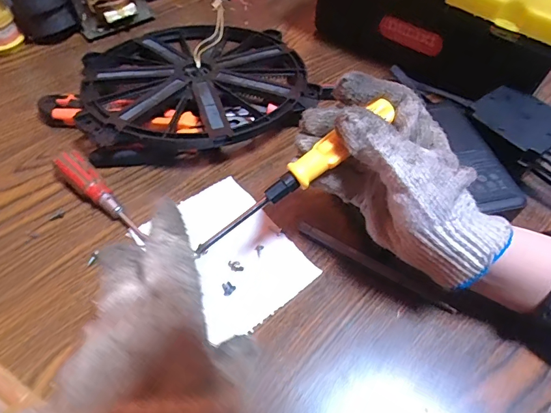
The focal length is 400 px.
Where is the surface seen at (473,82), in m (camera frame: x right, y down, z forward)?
(0.219, -0.137, 0.445)

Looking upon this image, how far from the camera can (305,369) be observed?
11.44 inches

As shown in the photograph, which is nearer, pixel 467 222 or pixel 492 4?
pixel 467 222

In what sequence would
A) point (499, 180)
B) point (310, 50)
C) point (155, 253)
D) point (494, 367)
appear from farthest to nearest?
point (310, 50)
point (499, 180)
point (494, 367)
point (155, 253)

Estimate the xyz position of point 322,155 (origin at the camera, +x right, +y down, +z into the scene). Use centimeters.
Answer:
(3.1, -3.4, 26.7)

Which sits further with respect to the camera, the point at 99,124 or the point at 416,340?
the point at 99,124

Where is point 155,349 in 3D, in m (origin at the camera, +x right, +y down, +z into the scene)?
(-0.042, 0.050, 0.140)

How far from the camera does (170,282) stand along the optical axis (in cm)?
16.5

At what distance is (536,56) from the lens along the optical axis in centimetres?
36.5

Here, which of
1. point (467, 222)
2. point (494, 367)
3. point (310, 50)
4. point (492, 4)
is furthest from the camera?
point (310, 50)

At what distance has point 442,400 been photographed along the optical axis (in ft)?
0.930

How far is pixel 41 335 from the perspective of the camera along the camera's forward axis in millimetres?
294

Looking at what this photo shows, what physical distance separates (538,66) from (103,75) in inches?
17.02

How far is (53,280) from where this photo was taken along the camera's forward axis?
319mm

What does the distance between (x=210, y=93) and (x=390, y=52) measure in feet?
0.774

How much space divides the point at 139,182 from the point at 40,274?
0.376ft

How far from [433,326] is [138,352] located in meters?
0.245

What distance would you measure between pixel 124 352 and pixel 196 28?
18.63 inches

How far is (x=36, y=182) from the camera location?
0.376 metres

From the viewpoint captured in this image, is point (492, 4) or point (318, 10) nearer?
point (492, 4)

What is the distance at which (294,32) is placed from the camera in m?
0.532

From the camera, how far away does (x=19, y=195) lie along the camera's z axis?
36.8 cm

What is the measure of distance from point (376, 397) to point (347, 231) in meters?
0.150
